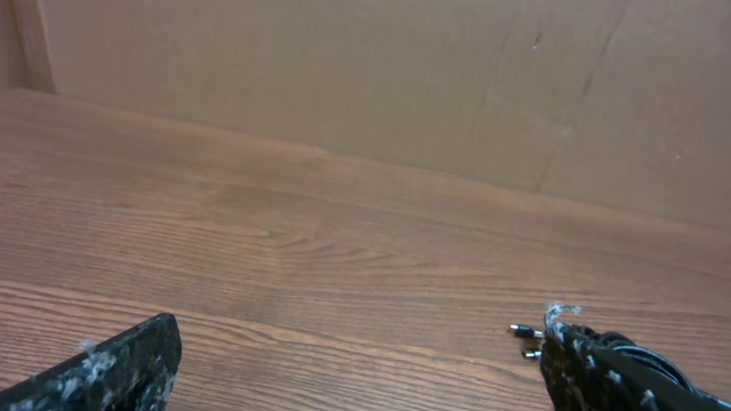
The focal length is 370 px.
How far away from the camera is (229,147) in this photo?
54.7cm

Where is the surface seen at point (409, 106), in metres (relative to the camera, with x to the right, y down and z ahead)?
(0.067, -0.155, 0.578)

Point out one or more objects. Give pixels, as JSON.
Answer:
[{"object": "cables", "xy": [525, 335]}]

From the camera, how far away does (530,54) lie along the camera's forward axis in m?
0.537

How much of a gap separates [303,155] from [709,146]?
2.145 ft

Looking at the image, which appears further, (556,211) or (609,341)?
(556,211)

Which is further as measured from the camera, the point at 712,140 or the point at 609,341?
the point at 712,140

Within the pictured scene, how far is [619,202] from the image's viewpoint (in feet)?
2.124

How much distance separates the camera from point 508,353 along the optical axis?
31.6cm

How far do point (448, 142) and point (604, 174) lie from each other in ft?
0.903

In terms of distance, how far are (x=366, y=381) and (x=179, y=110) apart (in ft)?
1.718

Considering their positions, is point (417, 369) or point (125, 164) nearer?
point (417, 369)

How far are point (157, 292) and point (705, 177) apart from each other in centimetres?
81.7

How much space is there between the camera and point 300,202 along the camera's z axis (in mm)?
455

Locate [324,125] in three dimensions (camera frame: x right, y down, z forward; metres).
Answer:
(-0.067, -0.131, 0.596)

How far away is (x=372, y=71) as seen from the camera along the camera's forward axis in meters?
0.554

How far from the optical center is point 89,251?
321 millimetres

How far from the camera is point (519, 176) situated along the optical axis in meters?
0.630
